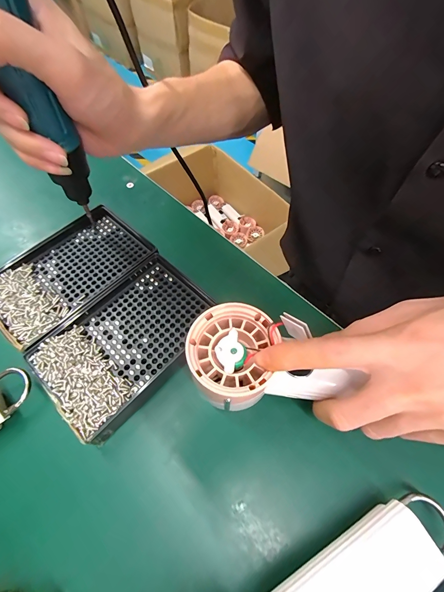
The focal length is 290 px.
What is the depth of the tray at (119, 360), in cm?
24.3
